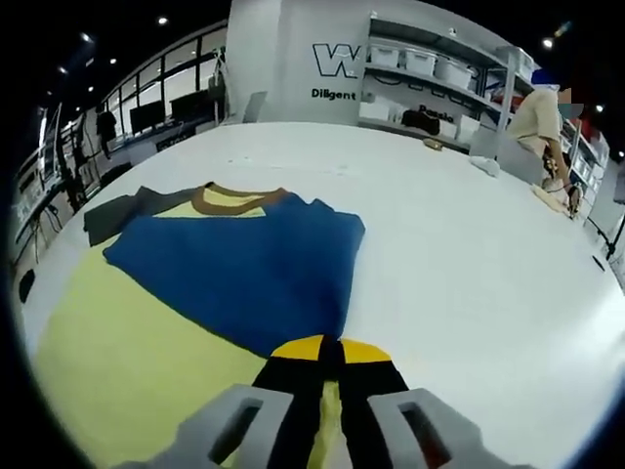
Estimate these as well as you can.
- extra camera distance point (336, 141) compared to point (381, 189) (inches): 9
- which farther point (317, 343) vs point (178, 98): point (178, 98)
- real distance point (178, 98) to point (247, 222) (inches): 154
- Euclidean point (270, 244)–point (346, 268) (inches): 3
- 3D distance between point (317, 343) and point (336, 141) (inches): 22
